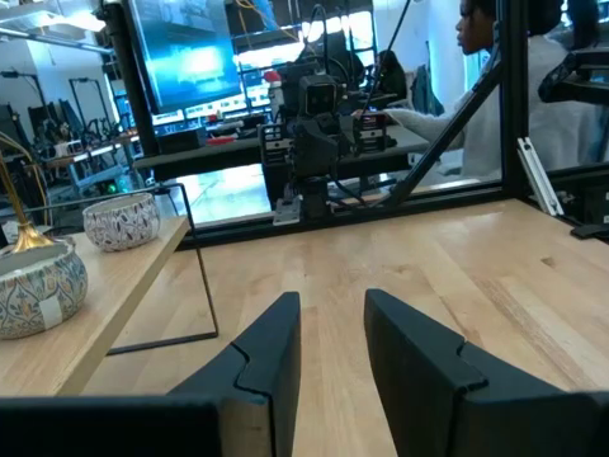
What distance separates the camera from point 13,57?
14.401 feet

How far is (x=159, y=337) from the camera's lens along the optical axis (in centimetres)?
48.7

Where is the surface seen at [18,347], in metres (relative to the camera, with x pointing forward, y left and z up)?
(0.205, 0.148, -0.061)

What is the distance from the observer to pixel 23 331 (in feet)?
0.686

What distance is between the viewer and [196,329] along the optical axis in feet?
1.603

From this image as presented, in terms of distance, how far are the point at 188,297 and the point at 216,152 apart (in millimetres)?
588

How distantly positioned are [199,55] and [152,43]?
0.210 m

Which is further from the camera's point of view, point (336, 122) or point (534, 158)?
point (534, 158)

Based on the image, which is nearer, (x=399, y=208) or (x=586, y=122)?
(x=399, y=208)

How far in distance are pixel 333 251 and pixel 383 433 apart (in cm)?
36.5

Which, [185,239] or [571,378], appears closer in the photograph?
[571,378]

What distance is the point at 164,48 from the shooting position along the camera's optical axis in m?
1.083

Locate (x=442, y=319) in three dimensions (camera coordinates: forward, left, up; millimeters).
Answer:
(429, -142, -94)

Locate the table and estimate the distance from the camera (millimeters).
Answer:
[426, 279], 513 millimeters

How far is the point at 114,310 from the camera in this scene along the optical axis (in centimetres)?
23.2

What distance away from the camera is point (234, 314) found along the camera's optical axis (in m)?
0.509

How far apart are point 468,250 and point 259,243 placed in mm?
355

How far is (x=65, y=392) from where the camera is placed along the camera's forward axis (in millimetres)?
172
